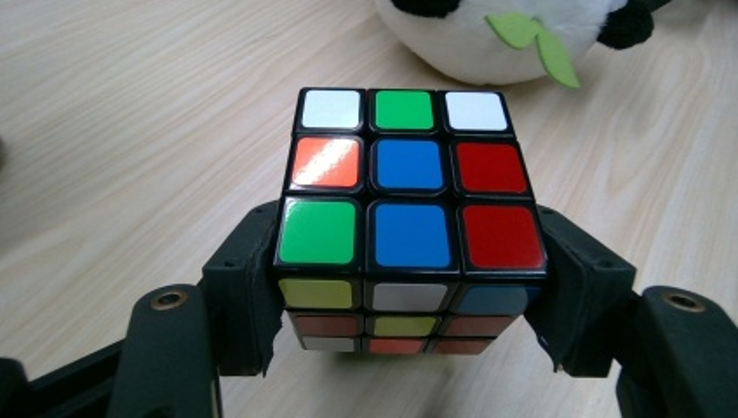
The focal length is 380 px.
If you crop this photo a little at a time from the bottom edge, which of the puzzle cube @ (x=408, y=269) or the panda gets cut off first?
the puzzle cube
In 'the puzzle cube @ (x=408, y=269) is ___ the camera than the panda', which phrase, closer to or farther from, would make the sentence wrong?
farther from
